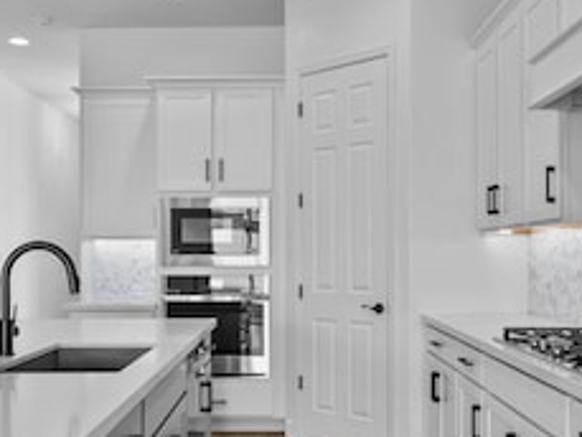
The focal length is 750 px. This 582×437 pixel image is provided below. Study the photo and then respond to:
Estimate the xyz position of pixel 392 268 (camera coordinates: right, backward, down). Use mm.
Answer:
(609, -4500, 305)

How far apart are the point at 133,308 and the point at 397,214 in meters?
2.29

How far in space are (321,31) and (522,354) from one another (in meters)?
3.12

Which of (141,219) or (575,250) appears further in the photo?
(141,219)

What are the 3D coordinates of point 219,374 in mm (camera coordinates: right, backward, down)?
(-495, -5206, 1098)

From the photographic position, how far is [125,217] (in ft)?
19.9

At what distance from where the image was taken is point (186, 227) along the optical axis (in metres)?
5.32

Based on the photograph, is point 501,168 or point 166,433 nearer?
point 166,433

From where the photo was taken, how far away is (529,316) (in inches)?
165

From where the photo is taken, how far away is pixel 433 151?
448cm

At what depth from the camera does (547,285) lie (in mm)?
4119

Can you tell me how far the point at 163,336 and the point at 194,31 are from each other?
3.62 m

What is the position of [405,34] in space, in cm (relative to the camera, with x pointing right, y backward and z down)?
(68, -455, -108)

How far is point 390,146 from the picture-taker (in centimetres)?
457

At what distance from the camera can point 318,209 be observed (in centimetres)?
494

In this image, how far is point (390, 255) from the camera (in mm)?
4521

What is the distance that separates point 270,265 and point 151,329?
6.39ft

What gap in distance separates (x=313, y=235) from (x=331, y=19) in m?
1.41

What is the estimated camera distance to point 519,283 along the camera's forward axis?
14.6 ft

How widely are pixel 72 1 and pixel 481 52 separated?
298 centimetres

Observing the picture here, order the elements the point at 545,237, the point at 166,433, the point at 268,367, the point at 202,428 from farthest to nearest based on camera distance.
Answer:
the point at 268,367 → the point at 545,237 → the point at 202,428 → the point at 166,433

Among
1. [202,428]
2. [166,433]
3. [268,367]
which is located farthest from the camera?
[268,367]

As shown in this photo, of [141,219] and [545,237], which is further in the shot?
[141,219]
